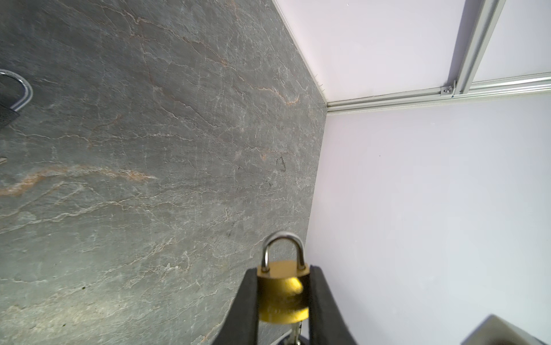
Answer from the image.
Of the two, the spot at pixel (x=492, y=206) and the brass padlock at (x=281, y=295), the farther is the spot at pixel (x=492, y=206).
The image puts the spot at pixel (x=253, y=141) at a depth of 39 centimeters.
In the depth comparison of the spot at pixel (x=119, y=55) and the spot at pixel (x=59, y=237), the closer one is the spot at pixel (x=59, y=237).
The segment joining the brass padlock at (x=281, y=295) and the spot at pixel (x=51, y=239) has a length of 23 centimeters.
The image puts the spot at pixel (x=228, y=16) at a depth of 32 centimeters.
In the real scene, the spot at pixel (x=59, y=237) and the spot at pixel (x=253, y=141) are separated by 29 centimeters, point to point.
From where the picture was taken, the spot at pixel (x=51, y=239) is about 17 centimeters away.
